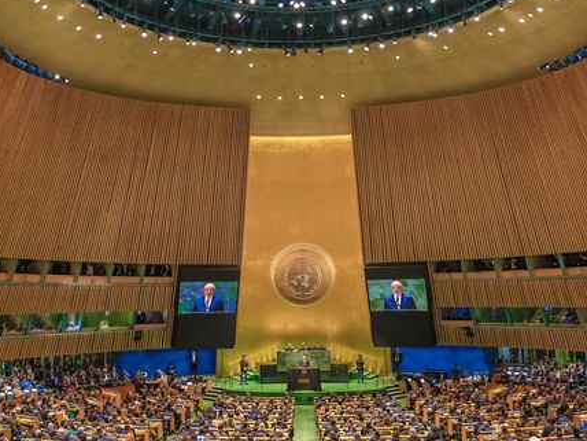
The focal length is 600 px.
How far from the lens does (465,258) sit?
2232 centimetres

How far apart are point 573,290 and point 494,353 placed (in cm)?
777

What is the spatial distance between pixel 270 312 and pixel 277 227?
3.98 meters

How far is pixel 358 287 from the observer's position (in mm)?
27811

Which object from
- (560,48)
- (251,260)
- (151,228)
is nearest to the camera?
(560,48)

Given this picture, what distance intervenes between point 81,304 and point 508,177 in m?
16.0

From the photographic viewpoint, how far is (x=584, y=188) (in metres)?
18.4

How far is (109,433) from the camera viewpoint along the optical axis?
14662 mm

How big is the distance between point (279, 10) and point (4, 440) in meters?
15.0

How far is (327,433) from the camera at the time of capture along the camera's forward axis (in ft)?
48.1

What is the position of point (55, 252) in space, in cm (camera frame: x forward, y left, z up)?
(2084, 817, -108)

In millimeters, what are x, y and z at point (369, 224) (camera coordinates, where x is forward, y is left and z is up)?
(23765, -3051, -162)

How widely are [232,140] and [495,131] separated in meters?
10.2

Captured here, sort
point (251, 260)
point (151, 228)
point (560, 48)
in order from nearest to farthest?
point (560, 48) < point (151, 228) < point (251, 260)

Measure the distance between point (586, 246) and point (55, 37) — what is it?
18079mm

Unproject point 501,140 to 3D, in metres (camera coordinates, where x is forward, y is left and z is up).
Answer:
(21.06, -7.44, 2.85)

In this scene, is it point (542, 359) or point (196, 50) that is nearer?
point (196, 50)

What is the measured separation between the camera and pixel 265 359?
27.6 metres

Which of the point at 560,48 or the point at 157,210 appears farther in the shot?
the point at 157,210

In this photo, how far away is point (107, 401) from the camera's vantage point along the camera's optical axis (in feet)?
66.2

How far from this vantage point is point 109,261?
22.2 meters

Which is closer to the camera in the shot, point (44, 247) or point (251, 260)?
point (44, 247)

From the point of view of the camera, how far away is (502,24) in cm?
1857
